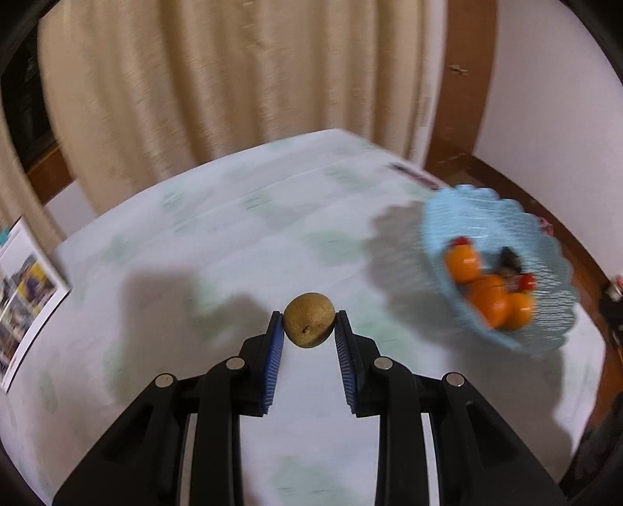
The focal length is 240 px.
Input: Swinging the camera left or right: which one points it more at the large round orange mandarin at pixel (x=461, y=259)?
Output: right
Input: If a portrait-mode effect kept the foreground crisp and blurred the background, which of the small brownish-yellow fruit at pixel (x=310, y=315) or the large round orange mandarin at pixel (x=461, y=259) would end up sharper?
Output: the small brownish-yellow fruit
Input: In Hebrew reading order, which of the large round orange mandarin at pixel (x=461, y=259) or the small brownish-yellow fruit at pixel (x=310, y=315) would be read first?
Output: the large round orange mandarin
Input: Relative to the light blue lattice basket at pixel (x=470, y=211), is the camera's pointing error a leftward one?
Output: yes
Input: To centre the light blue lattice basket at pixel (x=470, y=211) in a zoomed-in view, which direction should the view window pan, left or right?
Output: right
